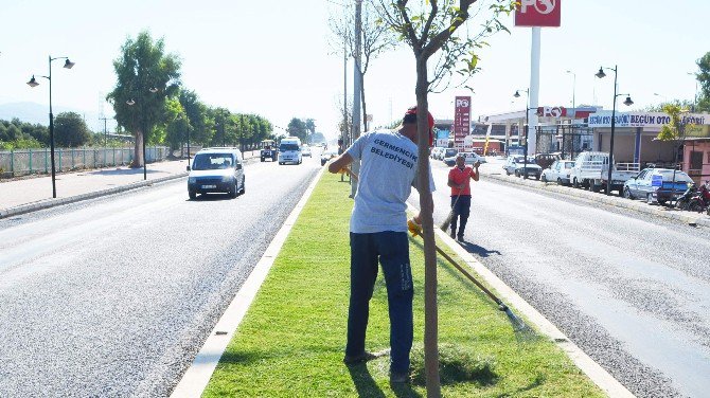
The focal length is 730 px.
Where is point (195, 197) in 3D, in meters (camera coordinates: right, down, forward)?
(-5.75, -0.06, 26.28)

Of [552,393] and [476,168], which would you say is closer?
[552,393]

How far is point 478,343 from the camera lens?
19.4ft

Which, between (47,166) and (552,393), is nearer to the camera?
(552,393)

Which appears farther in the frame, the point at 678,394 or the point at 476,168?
the point at 476,168

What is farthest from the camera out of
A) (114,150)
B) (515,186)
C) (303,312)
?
(114,150)

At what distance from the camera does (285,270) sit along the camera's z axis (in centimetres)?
943

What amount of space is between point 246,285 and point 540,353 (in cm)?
382

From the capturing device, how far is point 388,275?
4844 mm

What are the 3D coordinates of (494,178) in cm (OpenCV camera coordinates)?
(897, -133, 4694)

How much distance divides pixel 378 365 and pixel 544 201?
2236 cm

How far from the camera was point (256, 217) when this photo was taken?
59.7 ft

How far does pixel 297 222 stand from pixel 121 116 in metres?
46.3

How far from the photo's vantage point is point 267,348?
18.8 feet

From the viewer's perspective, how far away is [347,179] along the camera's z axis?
115 ft

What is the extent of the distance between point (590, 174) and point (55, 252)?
26927 millimetres

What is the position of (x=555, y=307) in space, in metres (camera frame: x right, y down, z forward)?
(2.21, 1.19, 8.01)

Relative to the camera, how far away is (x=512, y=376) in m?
5.09

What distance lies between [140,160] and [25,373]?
55486 millimetres

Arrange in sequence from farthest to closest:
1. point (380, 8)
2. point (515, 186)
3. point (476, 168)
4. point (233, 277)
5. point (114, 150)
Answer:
point (114, 150) → point (515, 186) → point (380, 8) → point (476, 168) → point (233, 277)

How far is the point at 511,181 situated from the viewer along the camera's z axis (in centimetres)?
4334

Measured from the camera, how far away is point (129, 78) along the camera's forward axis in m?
57.8

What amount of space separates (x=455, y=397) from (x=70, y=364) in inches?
122
